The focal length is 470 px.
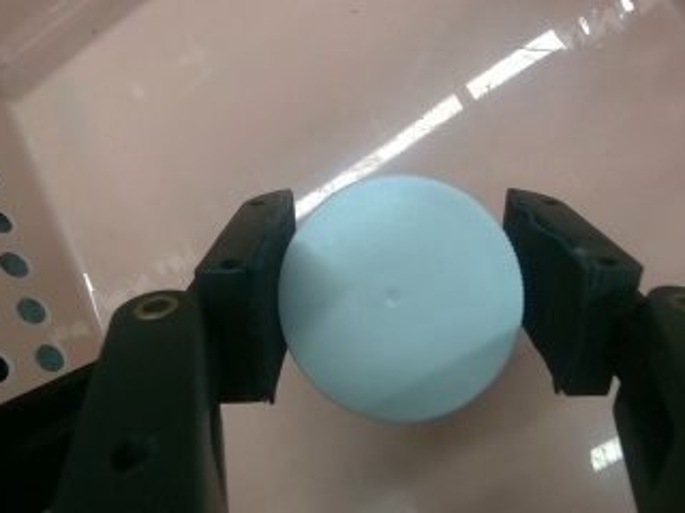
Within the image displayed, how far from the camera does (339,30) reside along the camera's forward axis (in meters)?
0.140

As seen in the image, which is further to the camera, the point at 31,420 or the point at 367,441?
the point at 367,441

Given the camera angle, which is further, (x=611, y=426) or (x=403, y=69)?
(x=403, y=69)

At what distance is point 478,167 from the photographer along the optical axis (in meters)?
0.125

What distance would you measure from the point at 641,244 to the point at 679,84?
42 millimetres

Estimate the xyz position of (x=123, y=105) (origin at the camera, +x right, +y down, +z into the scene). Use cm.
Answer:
(-7.3, -5.1, 16.1)

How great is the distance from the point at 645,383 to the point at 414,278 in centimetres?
3.6

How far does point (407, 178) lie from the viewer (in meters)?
0.069

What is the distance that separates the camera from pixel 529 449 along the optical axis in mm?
116

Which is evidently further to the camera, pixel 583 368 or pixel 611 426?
pixel 611 426

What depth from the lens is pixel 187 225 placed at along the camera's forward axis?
5.92 inches

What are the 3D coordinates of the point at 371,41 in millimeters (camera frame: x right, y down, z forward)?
(9, -64, 137)

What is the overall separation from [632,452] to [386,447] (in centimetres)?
7.3

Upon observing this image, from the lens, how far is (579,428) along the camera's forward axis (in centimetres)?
11.3

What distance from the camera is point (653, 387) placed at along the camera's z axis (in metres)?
0.060

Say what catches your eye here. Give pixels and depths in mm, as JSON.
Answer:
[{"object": "basket", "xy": [606, 97], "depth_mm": 116}, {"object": "round white cap", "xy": [401, 296], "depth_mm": 70}]

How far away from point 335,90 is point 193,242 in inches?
2.52

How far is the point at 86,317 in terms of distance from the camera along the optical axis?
0.503 ft
